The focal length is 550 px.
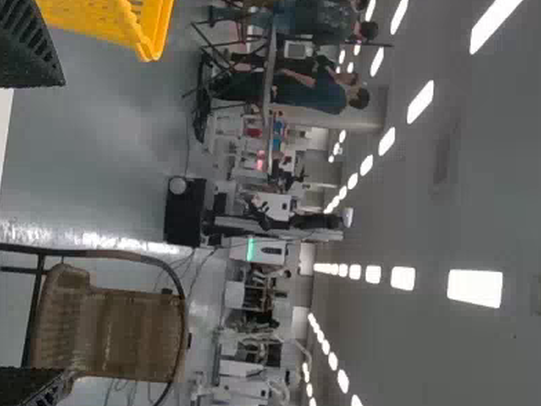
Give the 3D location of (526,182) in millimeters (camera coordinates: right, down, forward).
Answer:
(1819, -141, 3908)

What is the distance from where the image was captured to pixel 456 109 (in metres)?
5.558

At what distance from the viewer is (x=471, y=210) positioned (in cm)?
487.0

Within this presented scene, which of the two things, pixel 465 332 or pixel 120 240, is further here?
pixel 465 332

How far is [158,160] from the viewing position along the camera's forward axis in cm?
420.1

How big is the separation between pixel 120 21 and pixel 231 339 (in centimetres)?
851.4

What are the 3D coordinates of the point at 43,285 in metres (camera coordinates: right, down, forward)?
(-0.645, 0.234, 1.519)

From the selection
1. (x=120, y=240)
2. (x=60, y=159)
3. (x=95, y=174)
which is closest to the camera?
(x=60, y=159)

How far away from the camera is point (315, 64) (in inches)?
239.89

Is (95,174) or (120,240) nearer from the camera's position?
(95,174)

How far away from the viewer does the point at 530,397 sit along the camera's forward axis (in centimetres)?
345.0

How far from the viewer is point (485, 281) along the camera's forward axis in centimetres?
435.2

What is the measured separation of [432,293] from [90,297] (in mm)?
4441

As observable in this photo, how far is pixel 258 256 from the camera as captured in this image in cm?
830.8

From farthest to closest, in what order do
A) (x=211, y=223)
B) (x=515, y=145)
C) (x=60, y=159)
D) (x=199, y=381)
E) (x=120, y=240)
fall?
1. (x=199, y=381)
2. (x=211, y=223)
3. (x=515, y=145)
4. (x=120, y=240)
5. (x=60, y=159)

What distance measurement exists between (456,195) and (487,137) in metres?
0.766

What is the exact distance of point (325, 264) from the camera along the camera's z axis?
365.17 inches

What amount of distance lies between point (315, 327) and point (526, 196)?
5788mm

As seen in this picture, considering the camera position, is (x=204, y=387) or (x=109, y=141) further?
(x=204, y=387)

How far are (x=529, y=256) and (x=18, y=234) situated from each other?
3.193 m

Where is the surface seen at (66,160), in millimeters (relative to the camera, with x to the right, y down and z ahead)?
(-957, -198, 2541)

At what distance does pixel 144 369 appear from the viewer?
6.205 feet

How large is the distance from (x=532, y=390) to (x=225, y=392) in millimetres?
5594
